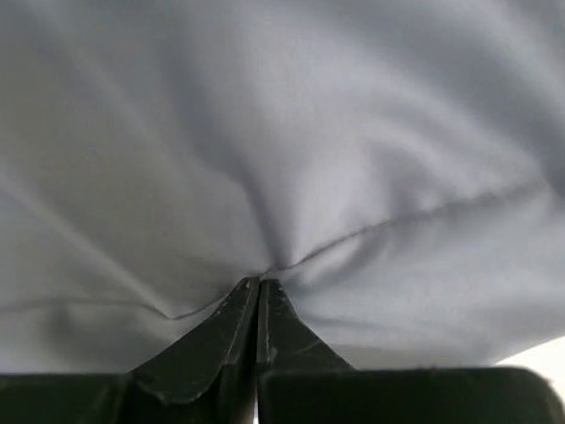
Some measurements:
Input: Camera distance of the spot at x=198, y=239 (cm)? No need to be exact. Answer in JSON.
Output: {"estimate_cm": 13}
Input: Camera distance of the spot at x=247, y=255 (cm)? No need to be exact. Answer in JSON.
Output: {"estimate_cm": 14}
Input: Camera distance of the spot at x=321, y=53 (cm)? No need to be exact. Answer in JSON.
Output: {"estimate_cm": 12}
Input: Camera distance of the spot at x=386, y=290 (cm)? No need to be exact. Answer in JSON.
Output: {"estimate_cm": 15}
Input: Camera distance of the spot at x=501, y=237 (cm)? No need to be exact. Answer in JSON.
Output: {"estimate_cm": 15}
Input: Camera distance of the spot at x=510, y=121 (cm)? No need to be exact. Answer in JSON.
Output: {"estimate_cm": 13}
